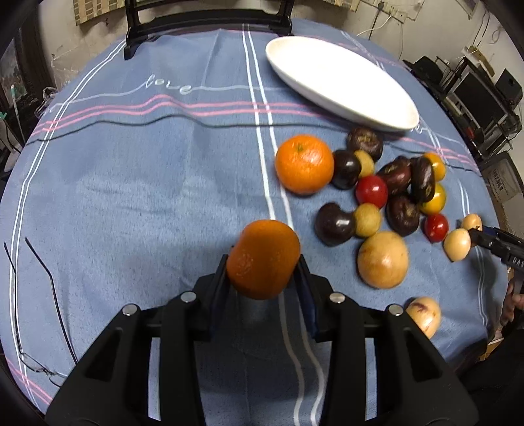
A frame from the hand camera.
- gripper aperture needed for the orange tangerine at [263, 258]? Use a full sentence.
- The breadth of the orange tangerine at [263, 258] is about 3.3 centimeters.
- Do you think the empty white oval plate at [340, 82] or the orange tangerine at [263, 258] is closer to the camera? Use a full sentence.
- Out of the empty white oval plate at [340, 82] and the orange tangerine at [263, 258], closest to the camera is the orange tangerine.
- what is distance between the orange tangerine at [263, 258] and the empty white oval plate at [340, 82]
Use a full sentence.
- Measured point to point, the orange tangerine at [263, 258] and the empty white oval plate at [340, 82] are 30.4 centimeters apart.
